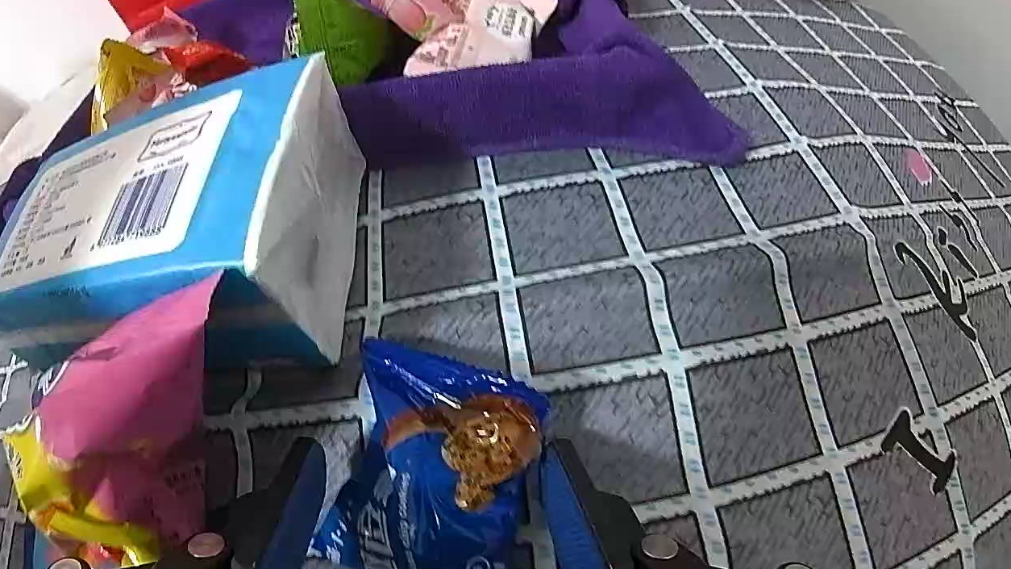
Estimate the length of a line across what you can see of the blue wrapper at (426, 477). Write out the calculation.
True size ≈ 4.0 cm
Endpoints: (361, 460), (524, 503)
Size in pixels = √((524 − 361)² + (503 − 460)²) = 169 px
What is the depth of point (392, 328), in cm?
15.1
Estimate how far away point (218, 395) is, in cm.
15.1
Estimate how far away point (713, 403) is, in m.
0.12
